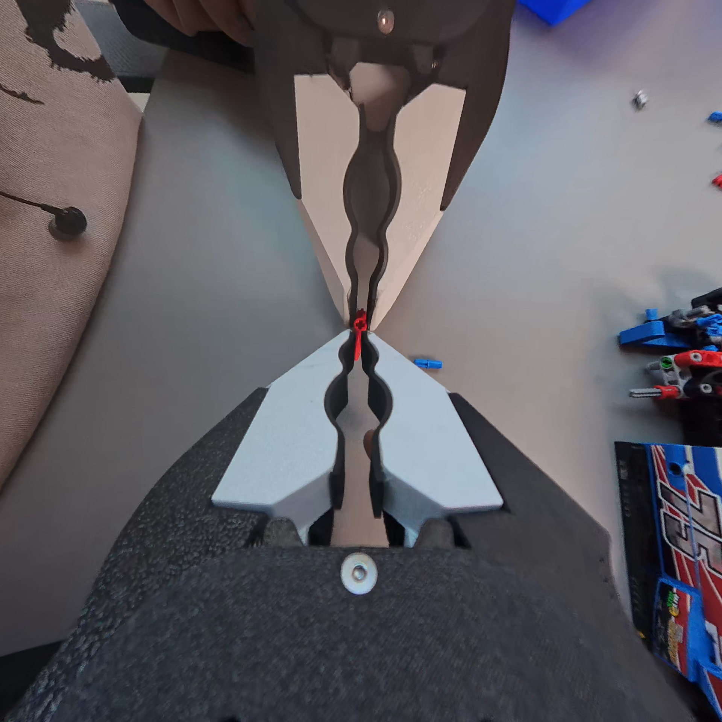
What's the 3D distance the beige buttoned garment at (58, 164) to the surface at (720, 181)?
(a) 40.8 centimetres
(b) 64.0 centimetres
(a) 40.8 centimetres
Which is nearer in depth, the surface at (320, 437) or the beige buttoned garment at (58, 164)?
(a) the beige buttoned garment at (58, 164)
(b) the surface at (320, 437)
(b) the surface at (320, 437)
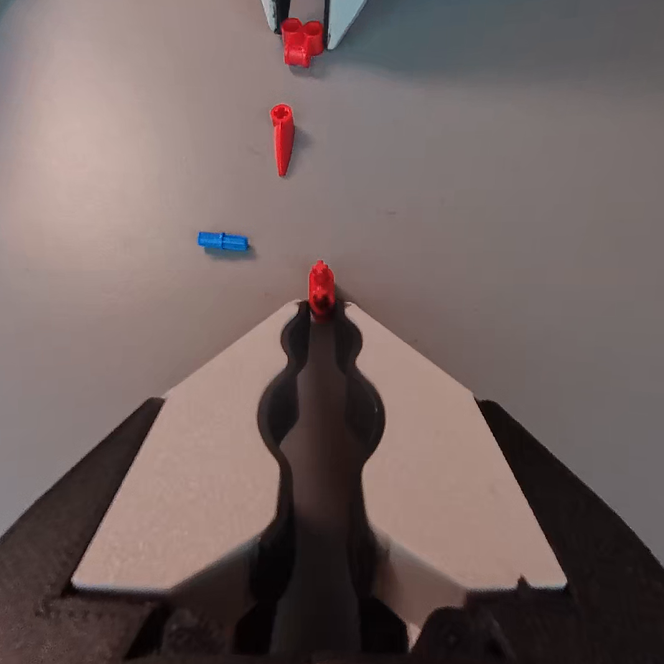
What's the 3D distance the surface at (559, 32) to the surface at (55, 658)?
(a) 11.8 centimetres
(b) 22.5 centimetres
(b) 22.5 centimetres
Which is nearer in depth, the surface at (393, 638) or the red pin at (320, 288)?
(a) the surface at (393, 638)
(b) the red pin at (320, 288)
(a) the surface at (393, 638)
